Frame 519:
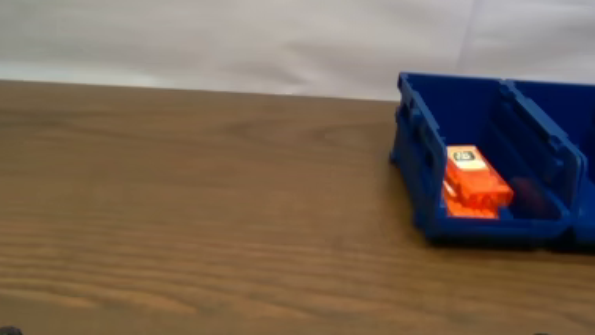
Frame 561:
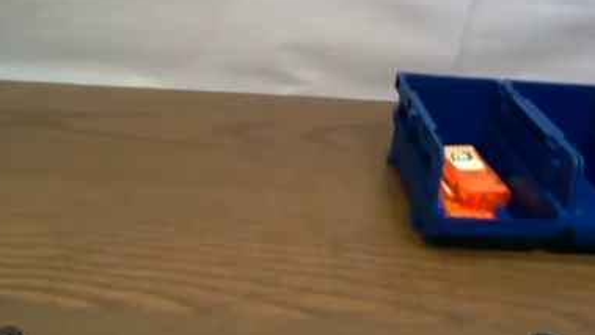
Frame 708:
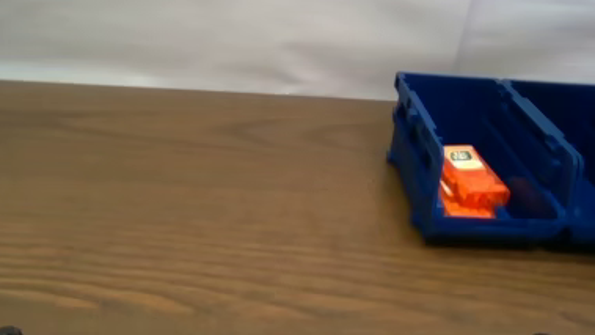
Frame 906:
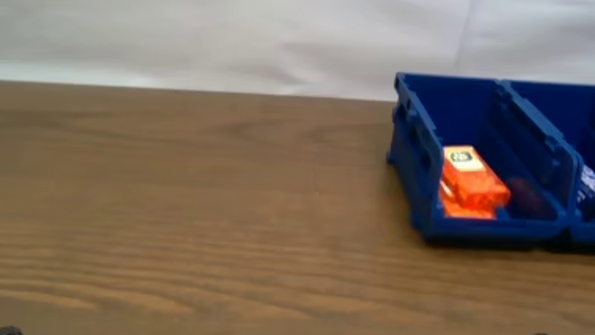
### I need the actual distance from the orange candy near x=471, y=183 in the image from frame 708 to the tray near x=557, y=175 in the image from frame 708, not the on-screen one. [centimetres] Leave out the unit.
5.9

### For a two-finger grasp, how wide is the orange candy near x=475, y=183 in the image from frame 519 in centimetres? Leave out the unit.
4.6

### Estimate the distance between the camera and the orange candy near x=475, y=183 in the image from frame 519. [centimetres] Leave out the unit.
38.6

